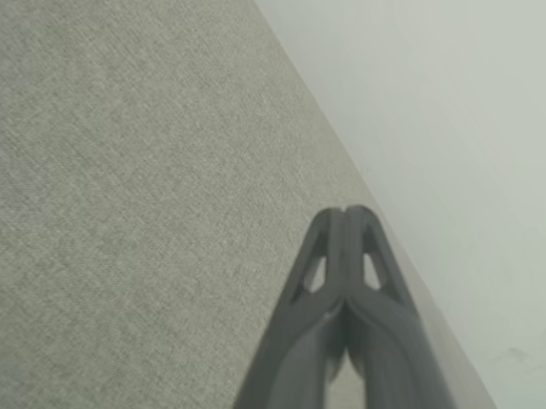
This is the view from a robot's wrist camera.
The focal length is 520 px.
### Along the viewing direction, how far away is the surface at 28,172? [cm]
19.8 centimeters, roughly.

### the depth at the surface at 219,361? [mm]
245 millimeters.

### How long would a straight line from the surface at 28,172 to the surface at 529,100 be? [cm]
Roughly 58.9 centimeters in a straight line.

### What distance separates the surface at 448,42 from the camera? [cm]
58.8 centimeters from the camera.

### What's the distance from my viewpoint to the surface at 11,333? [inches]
The surface at 11,333 sits about 7.0 inches away.

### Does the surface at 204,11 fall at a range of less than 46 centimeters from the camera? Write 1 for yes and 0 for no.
1

